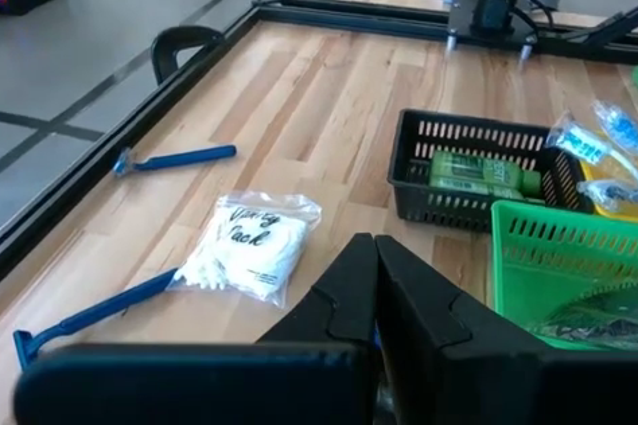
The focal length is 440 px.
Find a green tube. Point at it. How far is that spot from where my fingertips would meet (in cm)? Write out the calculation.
Where the fingertips would meet: at (372, 262), depth ≈ 11.0 cm
Green tube: at (493, 171), depth ≈ 39.9 cm
Ahead = object depth − fingertip depth = 39.9 − 11.0 = 28.9 cm
Right of the fingertips ≈ 13.7 cm
Down from the fingertips ≈ -3.3 cm
Distance = √(ahead² + right² + down²) = √(28.9² + 13.7² + (-3.3)²) = 32.2 cm
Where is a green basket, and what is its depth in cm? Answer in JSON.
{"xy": [564, 250], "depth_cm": 33.1}
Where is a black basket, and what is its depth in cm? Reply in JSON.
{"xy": [432, 131], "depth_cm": 42.6}
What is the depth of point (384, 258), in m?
0.09
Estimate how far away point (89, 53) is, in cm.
253.0
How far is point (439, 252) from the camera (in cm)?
36.0
